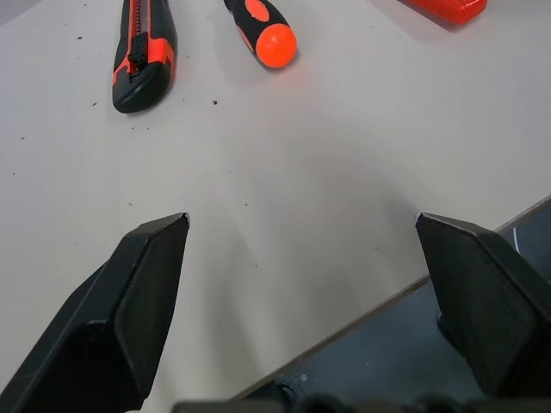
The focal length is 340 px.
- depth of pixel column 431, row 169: 12.6cm.
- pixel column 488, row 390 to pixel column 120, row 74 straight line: 21.4cm.
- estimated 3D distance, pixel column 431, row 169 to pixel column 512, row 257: 6.3cm.
